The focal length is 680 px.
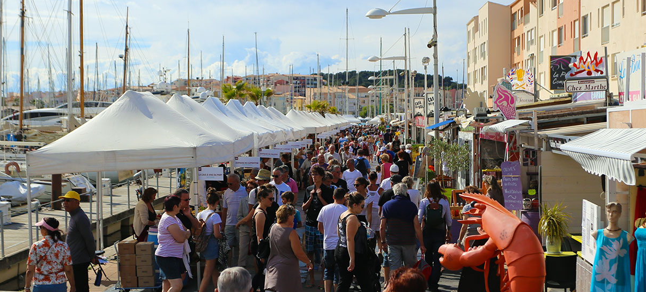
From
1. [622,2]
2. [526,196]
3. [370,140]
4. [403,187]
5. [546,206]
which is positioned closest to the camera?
[403,187]

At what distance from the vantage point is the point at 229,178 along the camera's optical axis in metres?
11.0

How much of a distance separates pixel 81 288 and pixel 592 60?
13611mm

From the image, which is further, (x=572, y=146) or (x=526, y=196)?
(x=526, y=196)

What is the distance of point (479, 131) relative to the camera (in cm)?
1840

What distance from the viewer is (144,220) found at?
9623 mm

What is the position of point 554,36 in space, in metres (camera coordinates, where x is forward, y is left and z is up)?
(42.27, -14.27, 6.81)

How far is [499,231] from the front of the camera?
6545mm

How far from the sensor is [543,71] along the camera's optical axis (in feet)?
150

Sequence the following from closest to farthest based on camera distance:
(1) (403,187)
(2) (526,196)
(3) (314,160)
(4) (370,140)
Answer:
(1) (403,187)
(2) (526,196)
(3) (314,160)
(4) (370,140)

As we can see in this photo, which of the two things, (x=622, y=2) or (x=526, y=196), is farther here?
(x=622, y=2)

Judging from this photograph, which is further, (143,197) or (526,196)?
(526,196)

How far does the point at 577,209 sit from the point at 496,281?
19.1 feet

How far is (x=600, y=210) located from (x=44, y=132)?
40799mm

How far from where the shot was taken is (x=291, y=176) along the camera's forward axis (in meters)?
19.5

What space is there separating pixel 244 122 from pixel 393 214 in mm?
10903

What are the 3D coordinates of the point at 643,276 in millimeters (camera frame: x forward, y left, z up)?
(6415, -2956, -1206)

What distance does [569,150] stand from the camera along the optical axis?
7278 mm

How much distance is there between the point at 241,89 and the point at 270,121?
27.7 m

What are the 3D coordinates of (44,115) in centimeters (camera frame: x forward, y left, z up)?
(6361, 2675, 290)

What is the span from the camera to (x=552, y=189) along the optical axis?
39.3 feet

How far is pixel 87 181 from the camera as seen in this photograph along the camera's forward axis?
23.3 m

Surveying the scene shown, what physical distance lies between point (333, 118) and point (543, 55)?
48.3ft
